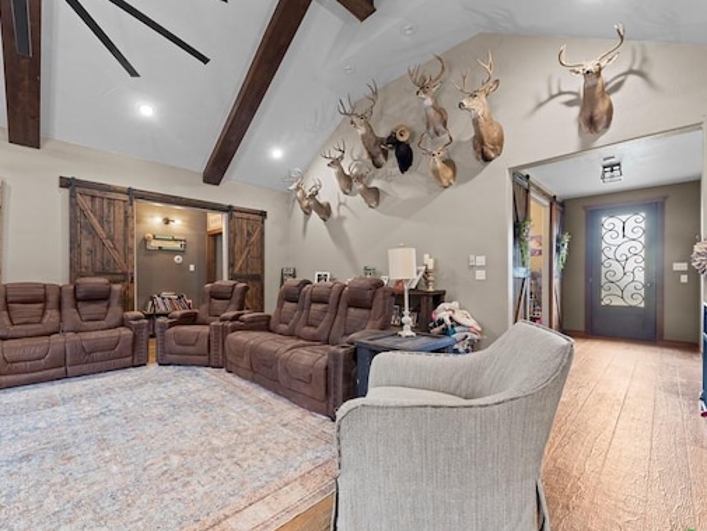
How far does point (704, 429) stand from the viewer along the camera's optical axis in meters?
2.50

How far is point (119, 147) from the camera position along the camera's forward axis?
17.1 feet

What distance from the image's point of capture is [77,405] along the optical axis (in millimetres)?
3041

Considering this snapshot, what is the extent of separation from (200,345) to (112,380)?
94 cm

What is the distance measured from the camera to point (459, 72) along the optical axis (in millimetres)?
4404

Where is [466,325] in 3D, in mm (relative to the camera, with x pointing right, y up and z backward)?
(1314, -701, -3975)

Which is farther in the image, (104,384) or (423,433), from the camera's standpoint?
(104,384)

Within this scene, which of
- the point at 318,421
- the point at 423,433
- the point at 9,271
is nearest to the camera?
the point at 423,433

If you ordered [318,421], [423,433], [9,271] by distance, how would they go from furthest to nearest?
[9,271], [318,421], [423,433]

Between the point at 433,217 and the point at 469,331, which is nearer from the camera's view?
the point at 469,331

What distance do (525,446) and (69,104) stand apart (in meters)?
6.01

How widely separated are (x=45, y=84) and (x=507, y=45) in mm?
5480

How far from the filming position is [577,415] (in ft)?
9.09

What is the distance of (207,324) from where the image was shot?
190 inches

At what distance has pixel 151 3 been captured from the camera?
3769mm

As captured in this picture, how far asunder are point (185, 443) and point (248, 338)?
1.48 m

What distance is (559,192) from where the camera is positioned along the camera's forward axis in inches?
243

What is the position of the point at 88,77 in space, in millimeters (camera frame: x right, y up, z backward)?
(-3264, 2310, -4331)

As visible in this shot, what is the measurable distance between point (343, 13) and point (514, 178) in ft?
9.44

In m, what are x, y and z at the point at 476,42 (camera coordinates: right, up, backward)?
(1.50, 2.69, -4.25)

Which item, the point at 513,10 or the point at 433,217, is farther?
the point at 433,217

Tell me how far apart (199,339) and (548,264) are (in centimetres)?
564

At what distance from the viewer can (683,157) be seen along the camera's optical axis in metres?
4.47
